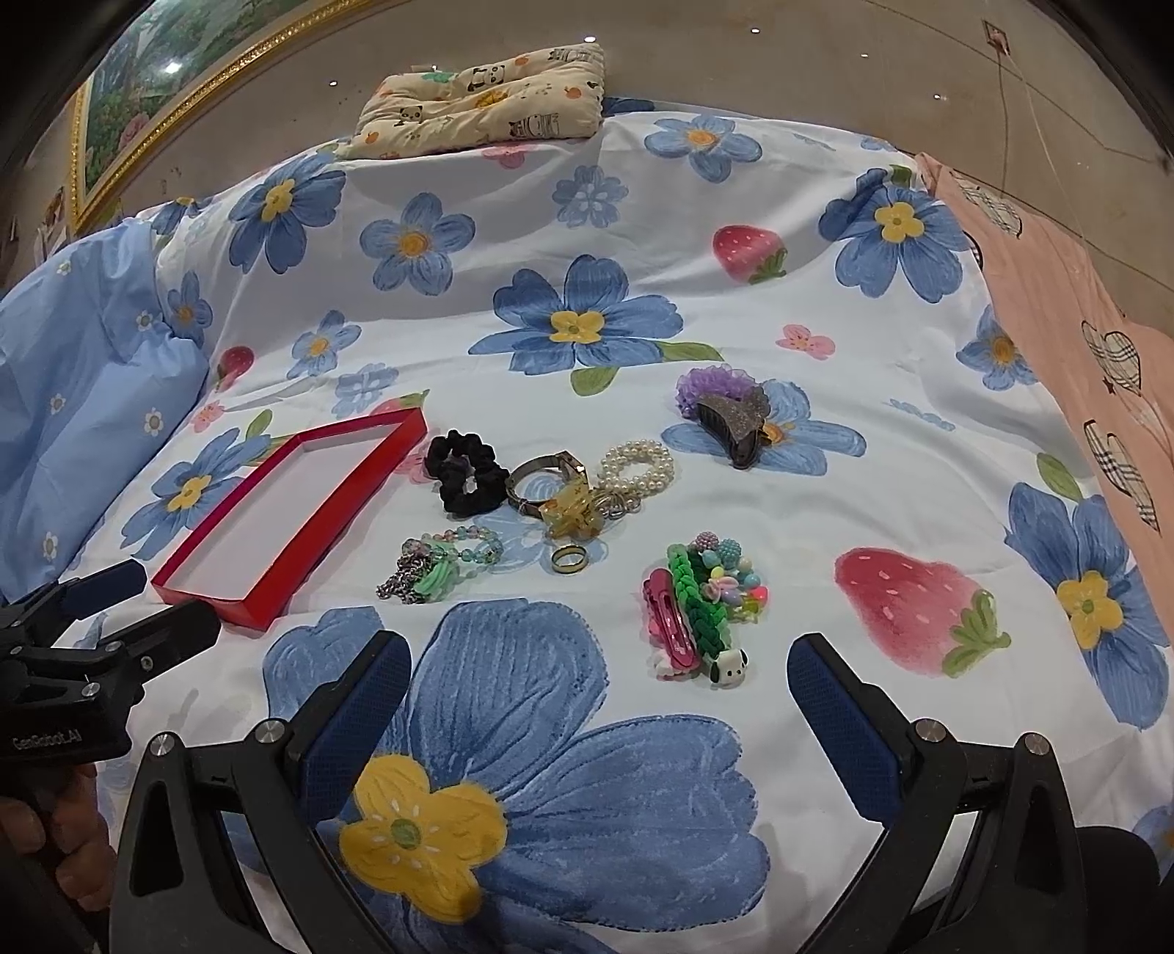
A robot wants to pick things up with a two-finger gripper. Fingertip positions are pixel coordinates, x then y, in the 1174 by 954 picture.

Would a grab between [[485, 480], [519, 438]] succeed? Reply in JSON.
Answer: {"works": false, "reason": "misses"}

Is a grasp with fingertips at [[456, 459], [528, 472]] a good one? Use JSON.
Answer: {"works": false, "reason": "finger_hits_object"}

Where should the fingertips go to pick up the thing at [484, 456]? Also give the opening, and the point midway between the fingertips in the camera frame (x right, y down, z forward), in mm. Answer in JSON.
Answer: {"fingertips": [[417, 459], [515, 449]], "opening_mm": 89, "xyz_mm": [-112, -41, 369]}

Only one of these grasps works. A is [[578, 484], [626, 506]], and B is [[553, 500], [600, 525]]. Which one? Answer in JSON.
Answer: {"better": "B", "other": "slips"}

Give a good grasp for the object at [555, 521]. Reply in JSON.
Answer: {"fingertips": [[539, 545], [602, 478]]}

